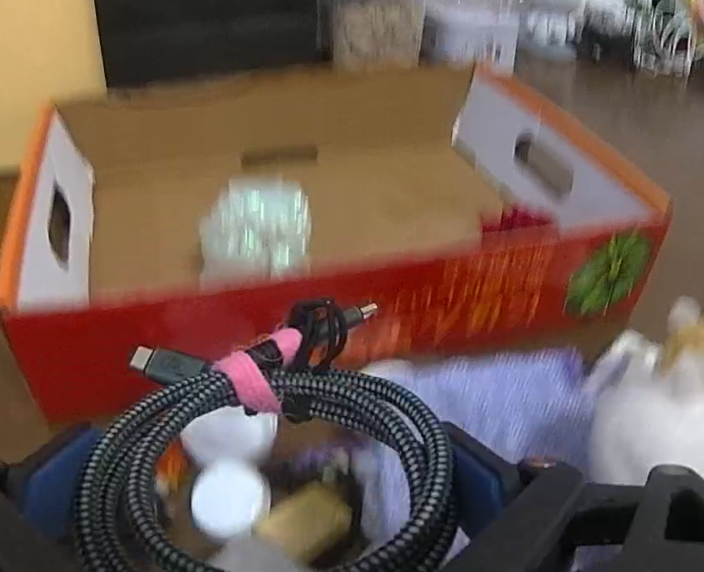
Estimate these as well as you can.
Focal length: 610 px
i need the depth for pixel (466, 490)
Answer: 0.121 metres
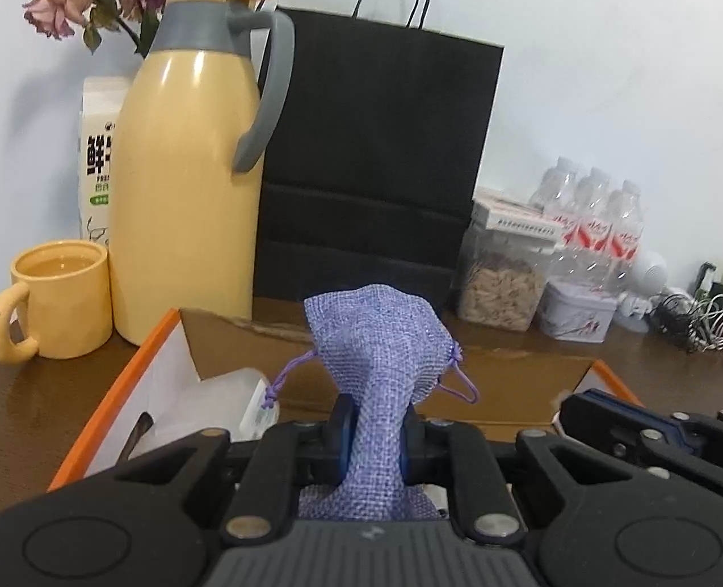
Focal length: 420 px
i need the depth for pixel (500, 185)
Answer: 0.565 metres
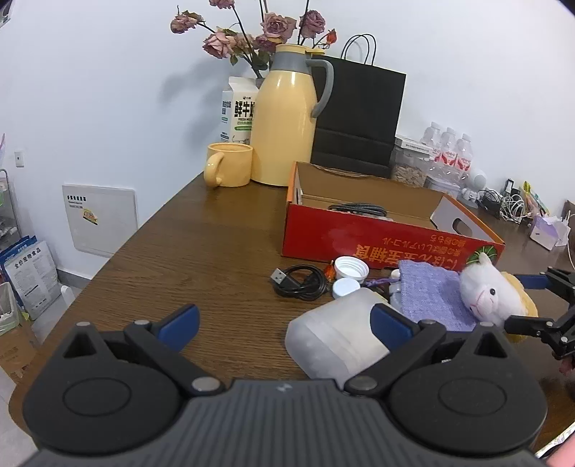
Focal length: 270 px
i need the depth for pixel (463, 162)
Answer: 0.695 metres
